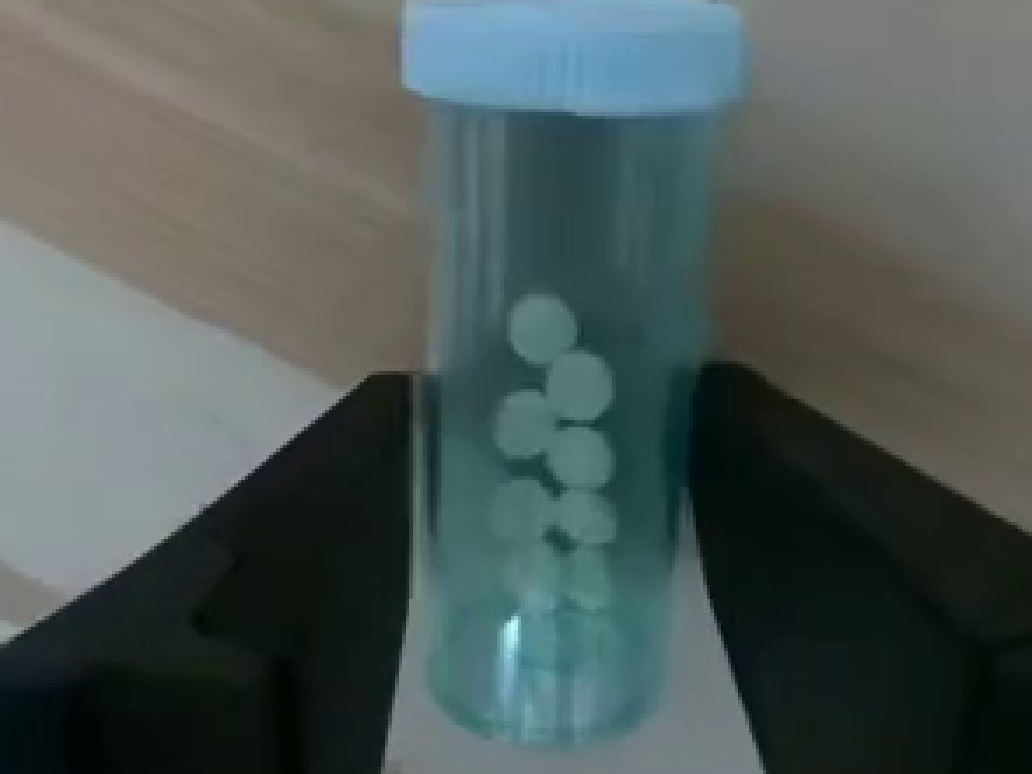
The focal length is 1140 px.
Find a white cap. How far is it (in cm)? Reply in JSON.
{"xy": [564, 50], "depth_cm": 8.7}
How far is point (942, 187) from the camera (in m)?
0.103
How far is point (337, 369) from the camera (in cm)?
11.7
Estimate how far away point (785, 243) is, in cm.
10.6
